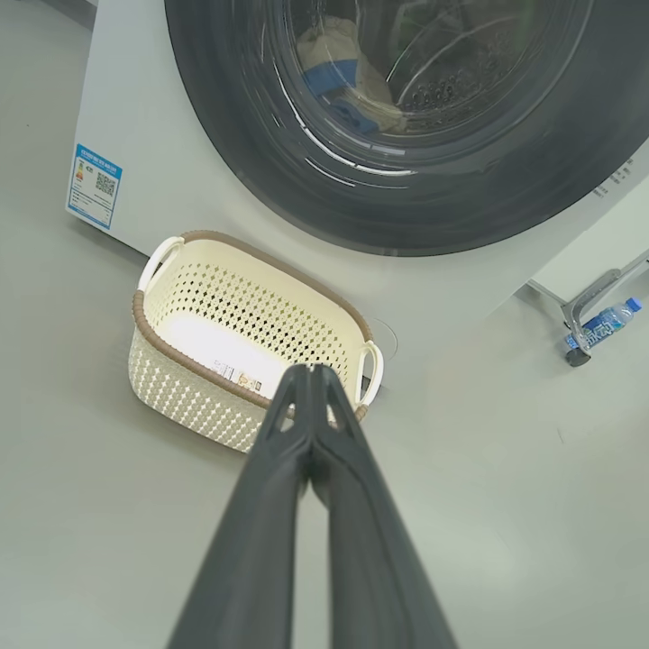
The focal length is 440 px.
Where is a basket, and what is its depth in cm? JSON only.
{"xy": [239, 318], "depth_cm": 68.0}
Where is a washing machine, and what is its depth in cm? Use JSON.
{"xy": [403, 138], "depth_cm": 54.9}
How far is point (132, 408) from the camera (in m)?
0.55
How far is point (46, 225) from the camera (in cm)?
65.9
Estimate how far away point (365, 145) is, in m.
0.51
